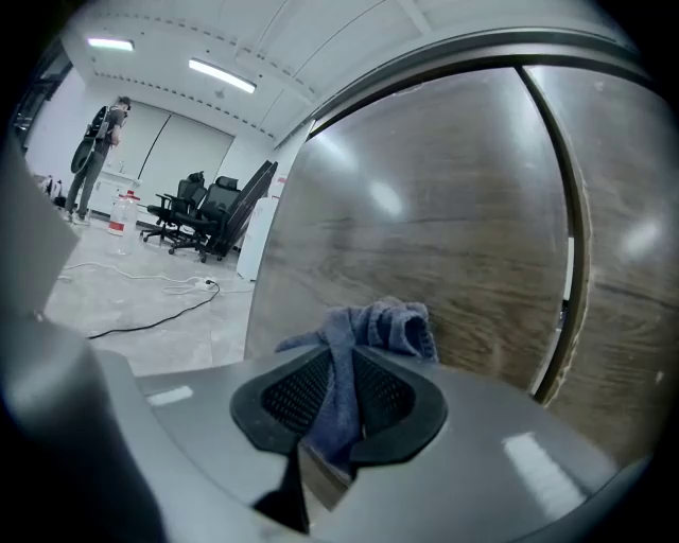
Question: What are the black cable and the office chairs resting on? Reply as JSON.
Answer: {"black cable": "on the floor", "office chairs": "on the floor"}

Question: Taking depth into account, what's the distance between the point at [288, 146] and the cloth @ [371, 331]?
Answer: 3559 mm.

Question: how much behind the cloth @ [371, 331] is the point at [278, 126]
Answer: 2380 mm.

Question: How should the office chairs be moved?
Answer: Roll them slowly on their wheels, keeping clear of the cables on the floor.

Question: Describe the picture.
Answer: A gripper holds a blue-grey cloth against a wood-grain surface, with office chairs, cables on the floor and a standing person in a white room behind.

